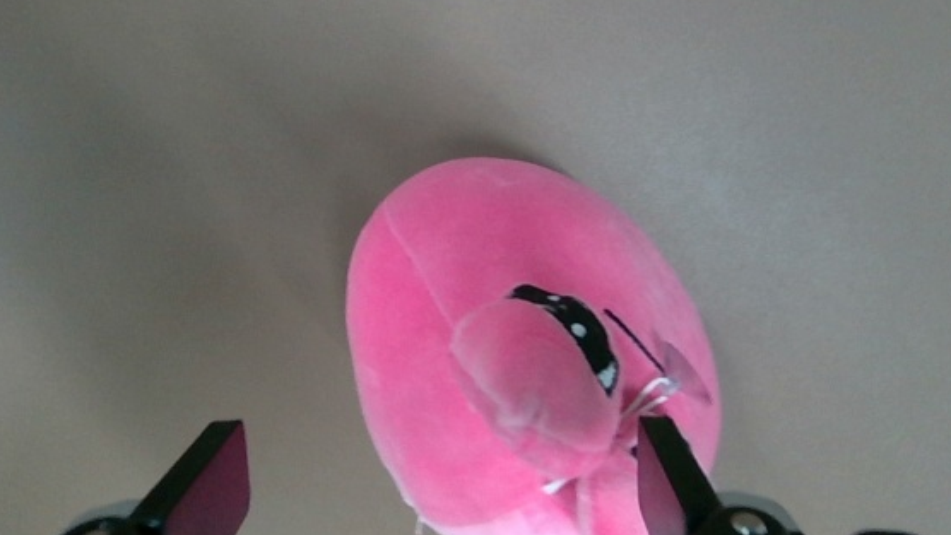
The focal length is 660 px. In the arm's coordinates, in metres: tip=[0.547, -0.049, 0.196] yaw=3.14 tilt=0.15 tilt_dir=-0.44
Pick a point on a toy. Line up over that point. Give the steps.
Toy: pixel (522, 323)
Going straight down, the gripper lands at: (513, 279)
Error right in the picture ≈ 0.019 m
Error up in the picture ≈ 0.021 m (as if seen from straight overhead; perspective puts the point's pixel below the landing spot)
Picture right, in the arm's axes = (cos(yaw), sin(yaw)) = (cos(3.14), sin(3.14)) = (-1.000, 0.002)
Picture up, in the arm's axes = (-sin(yaw), cos(yaw)) = (-0.002, -1.000)
Move = error right * picture right + error up * picture up = 0.019 * (-1.000, 0.002) + 0.021 * (-0.002, -1.000) = (-0.019, -0.021) m
Target = tip + move = (0.547, -0.049) + (-0.019, -0.021) = (0.528, -0.070) m
Length of the move = sqrt((-0.019)^2 + (-0.021)^2) = 0.028 m
Lined up before the move (within 0.02 m)? 0.028 >= 0.02, so no
